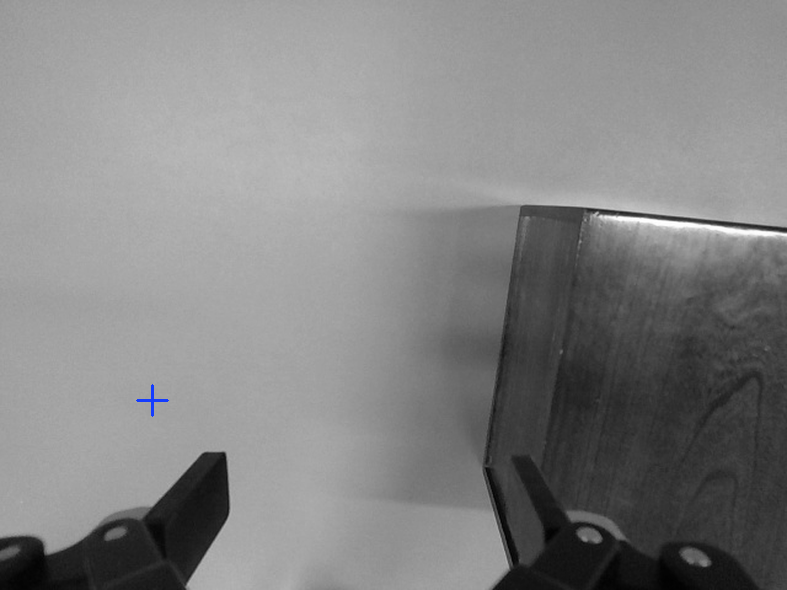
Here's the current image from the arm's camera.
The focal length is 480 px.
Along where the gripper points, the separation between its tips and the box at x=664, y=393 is 21.9 cm.
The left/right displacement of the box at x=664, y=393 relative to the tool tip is 22.7 cm to the right.
